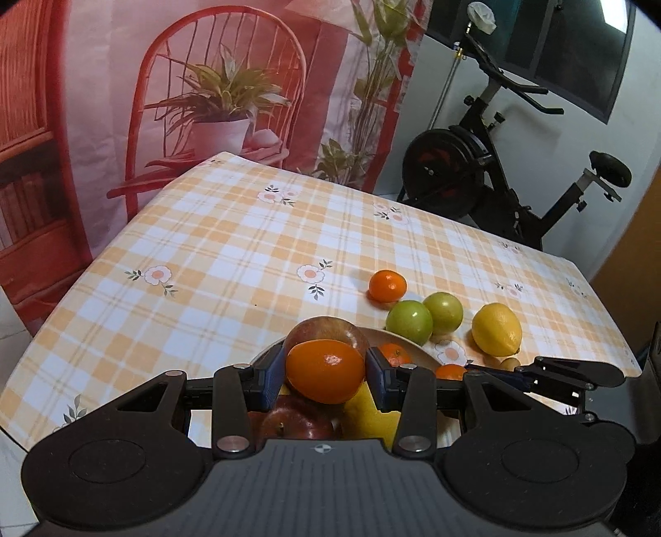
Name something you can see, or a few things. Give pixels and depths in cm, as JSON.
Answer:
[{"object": "tabletop", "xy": [231, 248], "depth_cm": 34.7}, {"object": "orange", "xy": [326, 370], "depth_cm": 14.0}]

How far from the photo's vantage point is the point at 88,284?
0.253 meters

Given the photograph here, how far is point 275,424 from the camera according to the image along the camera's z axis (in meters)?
0.145

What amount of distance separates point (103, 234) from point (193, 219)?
0.895 feet

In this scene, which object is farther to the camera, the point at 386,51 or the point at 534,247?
the point at 534,247

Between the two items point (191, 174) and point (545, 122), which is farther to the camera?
point (545, 122)

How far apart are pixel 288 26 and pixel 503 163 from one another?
1.314 meters

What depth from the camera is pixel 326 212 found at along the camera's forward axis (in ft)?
1.495

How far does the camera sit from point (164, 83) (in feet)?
1.314

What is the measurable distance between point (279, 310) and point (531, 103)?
1.550 meters

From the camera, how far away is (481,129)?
1.134 metres

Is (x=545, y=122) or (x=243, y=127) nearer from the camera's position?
(x=243, y=127)

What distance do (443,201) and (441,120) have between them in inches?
21.14

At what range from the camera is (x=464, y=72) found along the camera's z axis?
1.306 m

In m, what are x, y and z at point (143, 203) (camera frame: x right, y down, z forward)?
(-0.356, -0.152, 0.524)

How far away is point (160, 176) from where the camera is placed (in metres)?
0.522

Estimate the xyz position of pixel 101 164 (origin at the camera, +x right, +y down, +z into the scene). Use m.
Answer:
(-0.382, -0.198, 0.402)

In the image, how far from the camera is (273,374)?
115 mm
